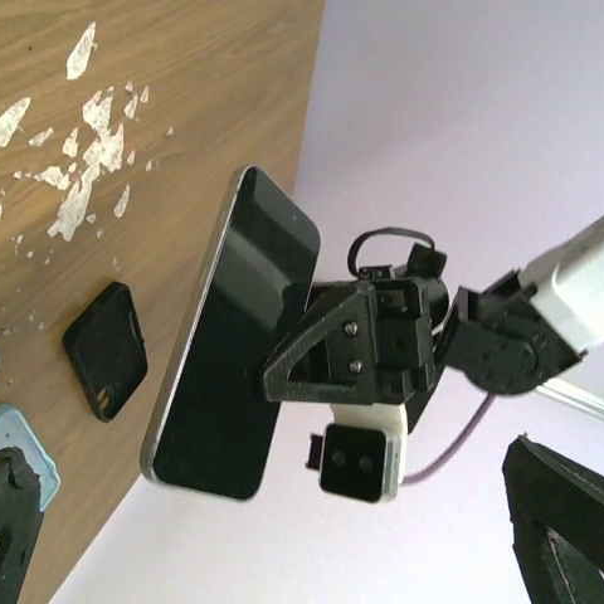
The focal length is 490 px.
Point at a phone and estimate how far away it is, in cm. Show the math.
Position in the image: (212, 427)
Edges: (195, 490), (273, 181)
Span in pixels = sqrt((273 - 195)**2 + (490 - 181)**2) = 319 px
Actual span ~ 14.5 cm
Distance from the camera = focal length * actual span / span in pixels = 490 * 14.5 / 319 = 22.3 cm
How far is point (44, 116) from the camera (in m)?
0.285
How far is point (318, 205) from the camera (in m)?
0.879
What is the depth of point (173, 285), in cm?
53.5
